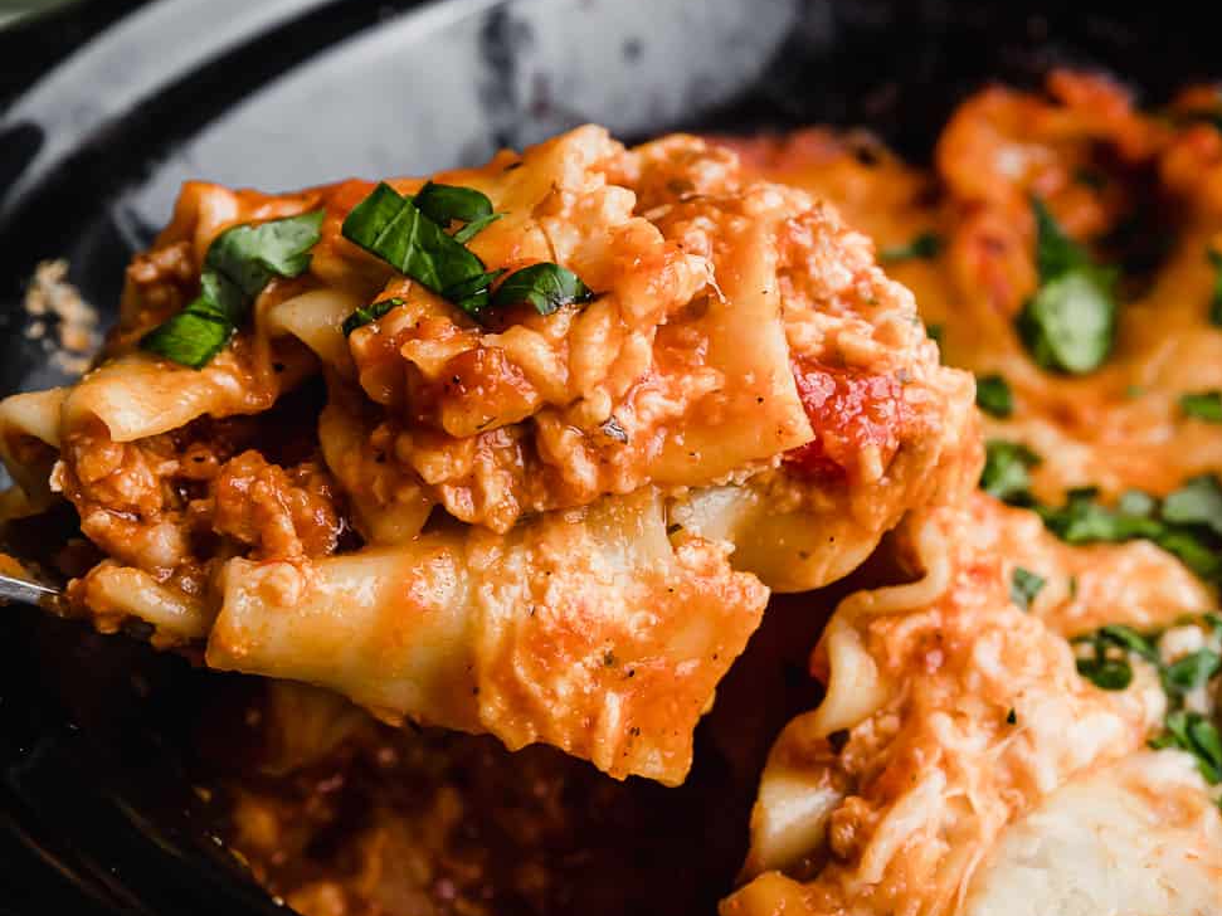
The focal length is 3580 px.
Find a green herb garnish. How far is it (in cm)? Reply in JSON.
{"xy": [234, 286], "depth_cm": 48.7}
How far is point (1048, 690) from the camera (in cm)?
52.2
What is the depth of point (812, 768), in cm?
52.1
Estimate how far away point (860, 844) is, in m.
0.505
